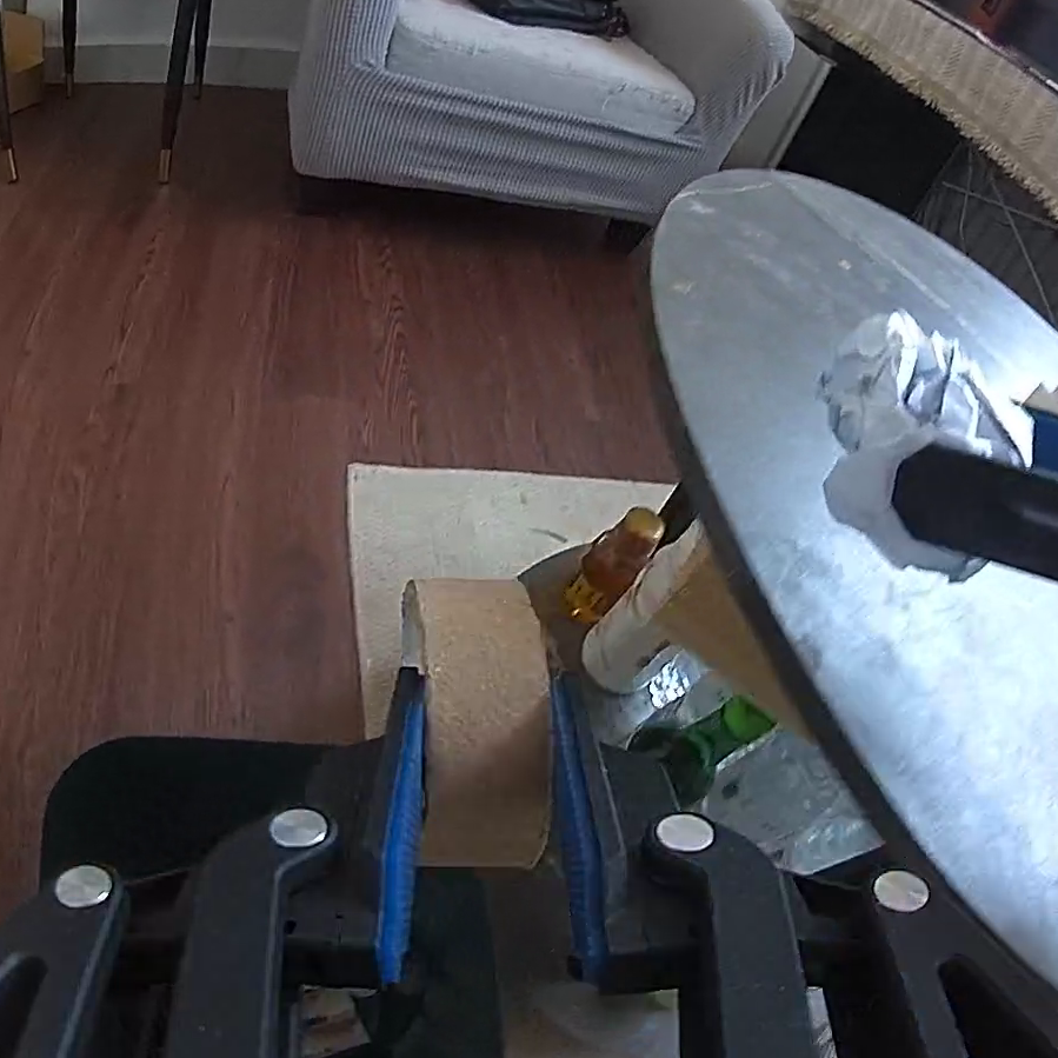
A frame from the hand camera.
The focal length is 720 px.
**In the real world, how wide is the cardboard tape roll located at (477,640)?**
1.9 cm

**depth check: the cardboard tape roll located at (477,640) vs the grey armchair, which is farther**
the grey armchair

